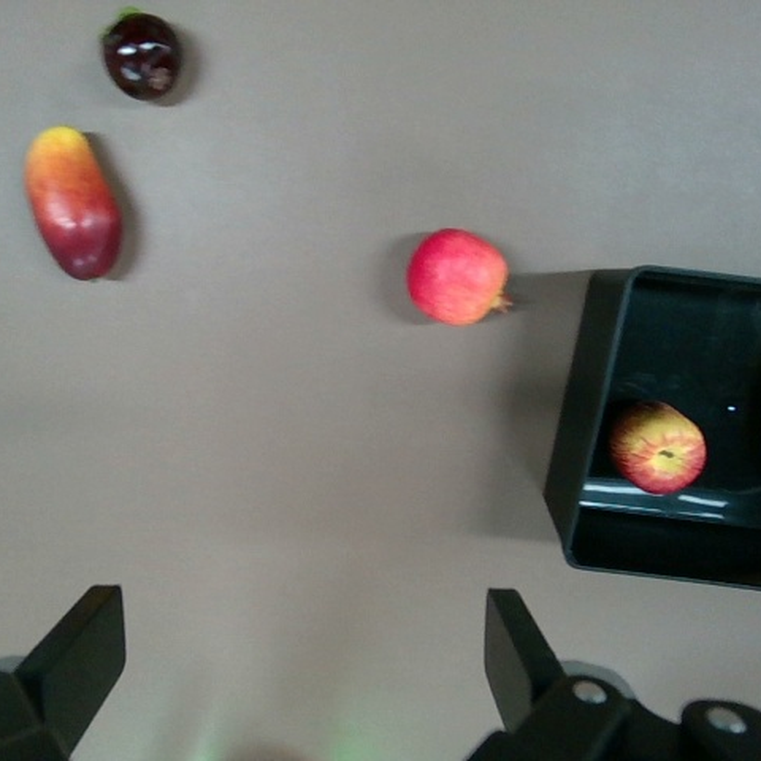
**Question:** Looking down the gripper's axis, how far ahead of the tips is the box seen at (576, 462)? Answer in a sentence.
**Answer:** Moving straight along its axis, the tool tip reaches the level of the box seen at (576, 462) after 32.9 cm.

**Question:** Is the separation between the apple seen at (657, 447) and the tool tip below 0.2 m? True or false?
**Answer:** false

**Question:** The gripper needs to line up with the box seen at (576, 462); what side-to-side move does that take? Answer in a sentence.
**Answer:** Measured sideways from the fingers, the position of the box seen at (576, 462) is 19.8 cm to the right.

